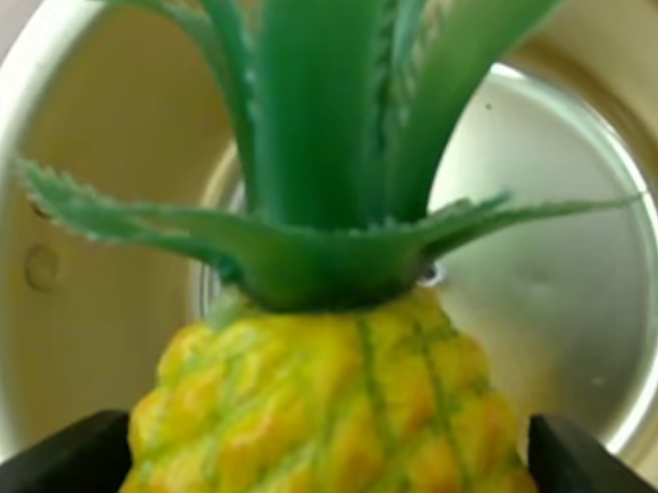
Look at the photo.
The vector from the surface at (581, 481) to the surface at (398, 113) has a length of 5.0cm.
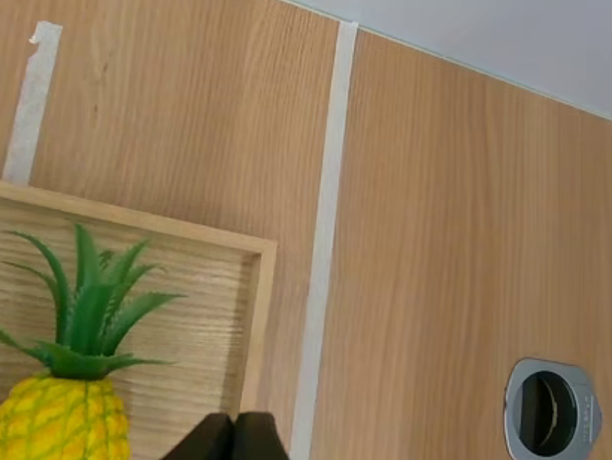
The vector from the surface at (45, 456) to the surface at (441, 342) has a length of 23.4cm.
